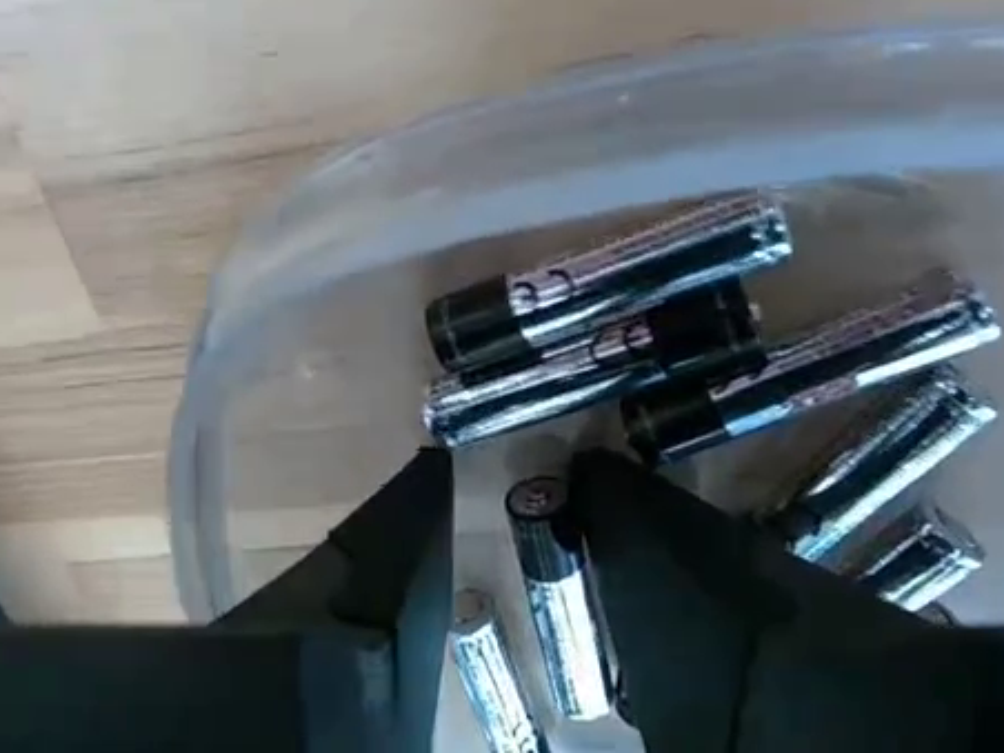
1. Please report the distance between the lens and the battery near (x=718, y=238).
8.2 cm
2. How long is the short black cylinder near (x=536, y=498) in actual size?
1.5 cm
